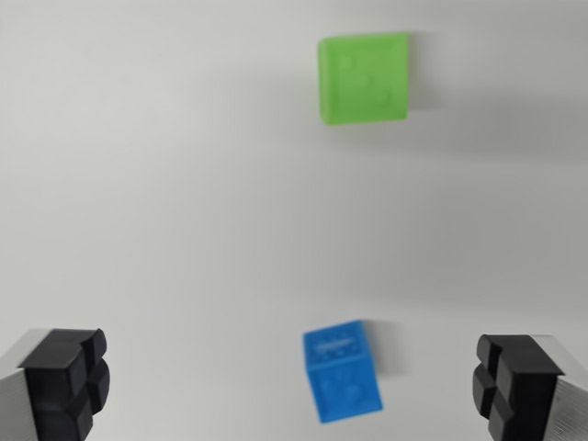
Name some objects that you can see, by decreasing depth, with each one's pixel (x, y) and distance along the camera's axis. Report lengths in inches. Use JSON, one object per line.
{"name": "blue cube", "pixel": [340, 365], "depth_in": 14.3}
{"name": "green cube", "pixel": [364, 78], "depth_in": 12.0}

